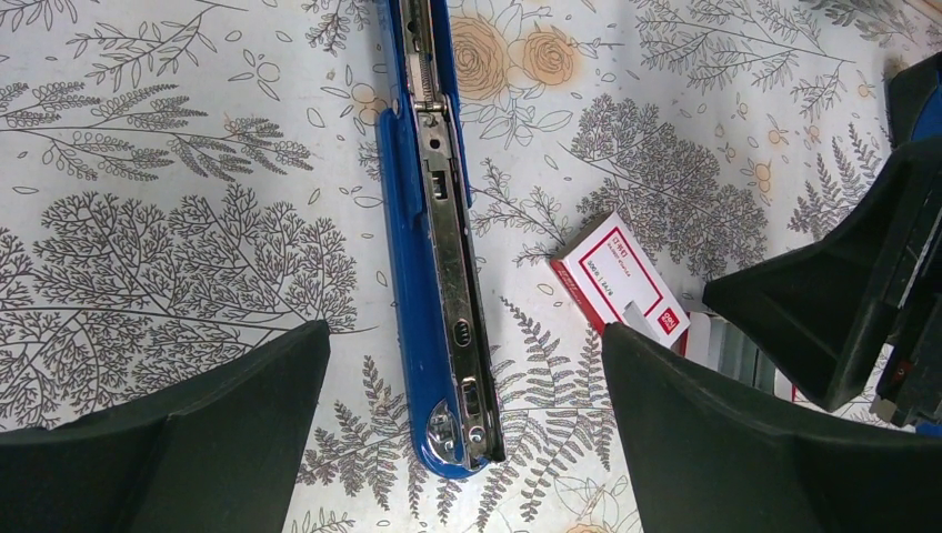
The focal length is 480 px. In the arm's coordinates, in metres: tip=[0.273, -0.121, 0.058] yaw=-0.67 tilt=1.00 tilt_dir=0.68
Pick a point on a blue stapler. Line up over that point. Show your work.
Blue stapler: at (427, 191)
Spot straight below the gripper: (444, 329)
Offset right in the image ~ -0.008 m
Offset up in the image ~ 0.050 m
Image right, in the arm's axes = (cos(yaw), sin(yaw)) = (cos(-0.67), sin(-0.67)) = (0.784, -0.621)
Image up, in the arm's axes = (-sin(yaw), cos(yaw)) = (0.621, 0.784)
Move = offset right * image right + offset up * image up = -0.008 * (0.784, -0.621) + 0.050 * (0.621, 0.784) = (0.025, 0.044) m
Goal = tip + move = (0.273, -0.121) + (0.025, 0.044) = (0.298, -0.077) m
Length of the move = sqrt(0.025**2 + 0.044**2) = 0.051 m
Lined up already (within 0.02 m)? 0.051 >= 0.02, so no
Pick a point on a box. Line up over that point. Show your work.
Box: at (603, 267)
Spot straight below the gripper: (444, 329)
Offset right in the image ~ 0.078 m
Offset up in the image ~ 0.027 m
Image right, in the arm's axes = (cos(yaw), sin(yaw)) = (cos(-0.67), sin(-0.67)) = (0.784, -0.621)
Image up, in the arm's axes = (-sin(yaw), cos(yaw)) = (0.621, 0.784)
Move = offset right * image right + offset up * image up = 0.078 * (0.784, -0.621) + 0.027 * (0.621, 0.784) = (0.078, -0.027) m
Goal = tip + move = (0.273, -0.121) + (0.078, -0.027) = (0.351, -0.148) m
Length of the move = sqrt(0.078**2 + (-0.027)**2) = 0.083 m
Lined up already (within 0.02 m)? 0.083 >= 0.02, so no
